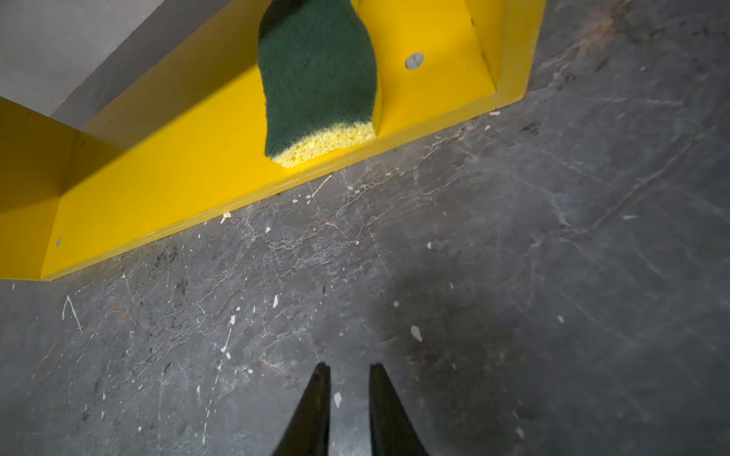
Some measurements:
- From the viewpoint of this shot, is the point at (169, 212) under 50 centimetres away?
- Yep.
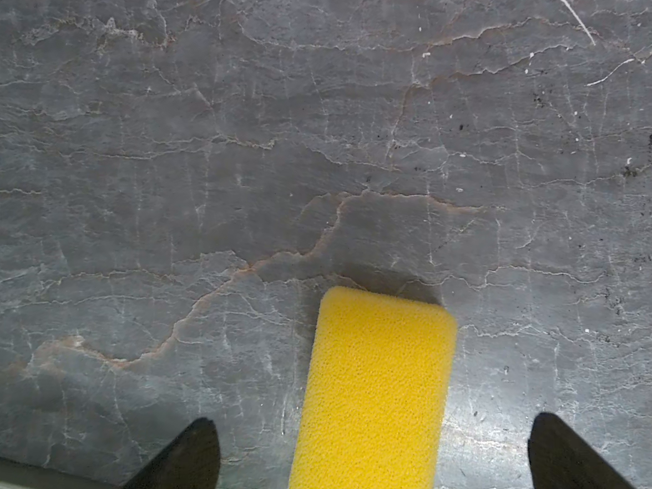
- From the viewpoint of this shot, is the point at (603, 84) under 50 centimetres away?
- Yep.
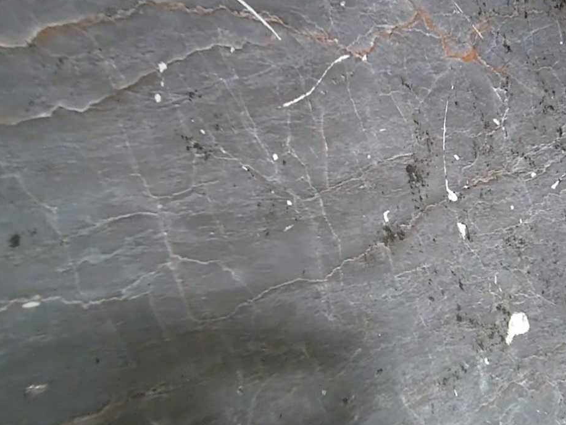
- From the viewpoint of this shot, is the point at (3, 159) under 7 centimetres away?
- Nope.
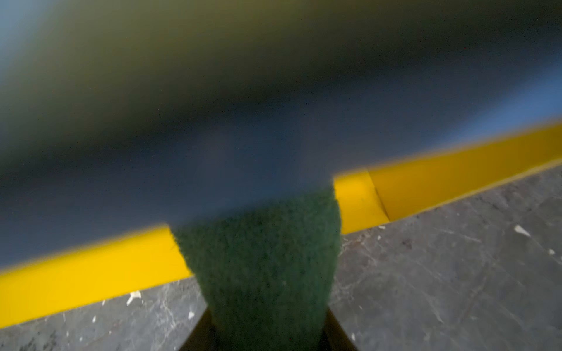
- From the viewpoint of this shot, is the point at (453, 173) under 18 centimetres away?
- Yep.
